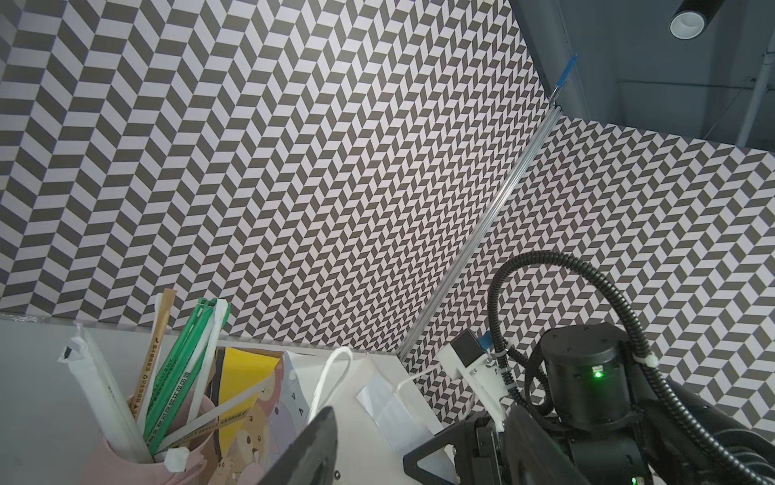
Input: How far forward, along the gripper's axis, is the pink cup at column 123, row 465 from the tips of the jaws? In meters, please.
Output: 0.090 meters.
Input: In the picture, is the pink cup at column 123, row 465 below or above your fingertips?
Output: Below.
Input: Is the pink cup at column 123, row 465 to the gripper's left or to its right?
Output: Left.
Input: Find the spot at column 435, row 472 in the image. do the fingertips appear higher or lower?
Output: Higher.
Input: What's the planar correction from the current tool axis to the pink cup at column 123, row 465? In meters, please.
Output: Left by 0.275 meters, down by 0.181 meters.
